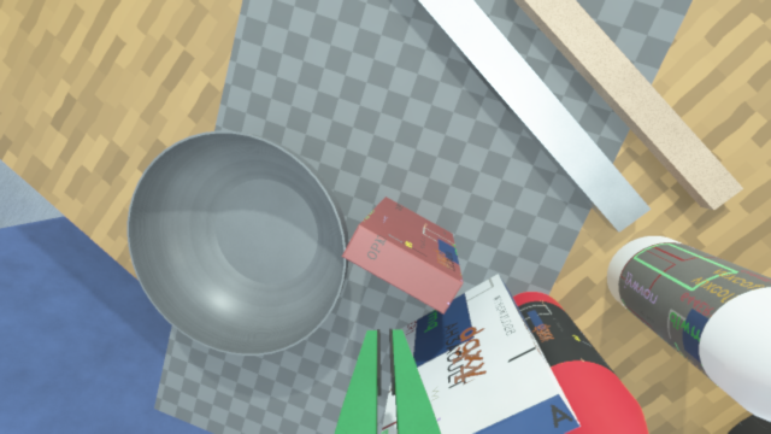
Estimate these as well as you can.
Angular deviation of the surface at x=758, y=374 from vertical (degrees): 24
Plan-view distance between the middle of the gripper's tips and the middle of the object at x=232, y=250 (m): 0.10
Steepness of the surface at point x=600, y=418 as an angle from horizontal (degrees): 71
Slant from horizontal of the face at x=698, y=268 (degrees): 90
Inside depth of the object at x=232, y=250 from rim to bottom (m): 0.04
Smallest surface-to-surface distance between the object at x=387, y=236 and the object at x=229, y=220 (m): 0.01
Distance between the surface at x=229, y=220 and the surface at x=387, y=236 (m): 0.15
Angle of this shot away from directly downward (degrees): 14
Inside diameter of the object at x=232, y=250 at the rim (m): 0.13
